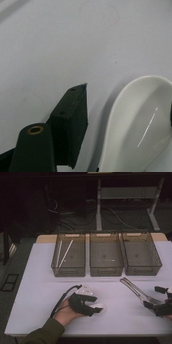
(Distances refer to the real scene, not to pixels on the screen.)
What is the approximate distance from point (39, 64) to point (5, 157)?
0.09 meters

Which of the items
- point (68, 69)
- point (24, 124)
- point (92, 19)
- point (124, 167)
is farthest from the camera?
point (92, 19)

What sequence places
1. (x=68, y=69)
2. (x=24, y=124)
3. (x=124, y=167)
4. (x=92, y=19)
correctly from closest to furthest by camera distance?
(x=124, y=167) → (x=24, y=124) → (x=68, y=69) → (x=92, y=19)

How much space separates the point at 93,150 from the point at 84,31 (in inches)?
4.09

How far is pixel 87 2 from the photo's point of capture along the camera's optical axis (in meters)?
0.18

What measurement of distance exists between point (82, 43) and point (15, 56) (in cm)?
5.2

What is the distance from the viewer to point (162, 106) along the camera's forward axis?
0.10 metres

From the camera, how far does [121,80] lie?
0.14 m

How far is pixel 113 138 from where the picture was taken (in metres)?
0.10

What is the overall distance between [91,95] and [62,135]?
2.40 inches

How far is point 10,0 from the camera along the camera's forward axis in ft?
0.57

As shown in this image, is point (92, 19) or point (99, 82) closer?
point (99, 82)

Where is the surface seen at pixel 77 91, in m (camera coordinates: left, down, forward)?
(0.004, 0.003, 0.090)

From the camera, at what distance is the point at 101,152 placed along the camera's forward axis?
0.10 metres

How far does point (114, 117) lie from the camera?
0.326ft

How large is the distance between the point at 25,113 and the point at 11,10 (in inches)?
3.94

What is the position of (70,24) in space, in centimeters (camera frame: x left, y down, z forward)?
(1.3, -5.6, 16.4)

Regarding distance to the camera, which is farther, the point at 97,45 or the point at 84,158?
the point at 97,45

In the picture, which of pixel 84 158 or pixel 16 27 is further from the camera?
pixel 16 27

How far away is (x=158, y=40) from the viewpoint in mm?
162

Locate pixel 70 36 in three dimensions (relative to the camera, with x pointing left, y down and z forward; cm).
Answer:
(1.2, -4.2, 15.7)

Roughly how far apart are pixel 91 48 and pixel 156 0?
0.361 feet

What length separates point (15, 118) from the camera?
0.12 m
